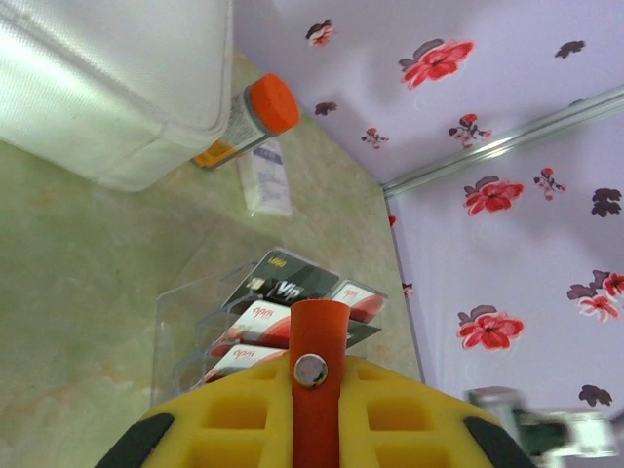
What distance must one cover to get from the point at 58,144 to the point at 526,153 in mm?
826

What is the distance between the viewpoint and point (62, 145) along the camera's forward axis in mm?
244

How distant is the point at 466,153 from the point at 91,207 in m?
0.77

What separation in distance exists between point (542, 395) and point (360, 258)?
0.39m

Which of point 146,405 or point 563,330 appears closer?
point 146,405

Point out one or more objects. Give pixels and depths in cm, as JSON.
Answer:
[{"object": "card holder", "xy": [234, 331], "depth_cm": 26.1}]

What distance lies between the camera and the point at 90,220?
0.894 ft

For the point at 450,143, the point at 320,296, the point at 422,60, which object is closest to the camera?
the point at 320,296

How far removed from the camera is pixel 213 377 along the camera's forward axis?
0.868ft

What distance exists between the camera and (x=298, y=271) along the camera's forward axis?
0.916ft

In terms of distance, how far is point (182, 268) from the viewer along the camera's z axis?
0.33 metres

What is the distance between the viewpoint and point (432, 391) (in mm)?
71

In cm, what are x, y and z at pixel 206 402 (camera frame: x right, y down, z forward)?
(-1.9, 3.0, 6.8)

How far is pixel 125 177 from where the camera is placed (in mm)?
283

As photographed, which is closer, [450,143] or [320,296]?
[320,296]

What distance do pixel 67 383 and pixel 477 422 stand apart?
24.8 centimetres

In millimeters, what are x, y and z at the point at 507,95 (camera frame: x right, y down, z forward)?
(363, -257, 705)

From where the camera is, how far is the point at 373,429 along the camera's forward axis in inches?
2.58
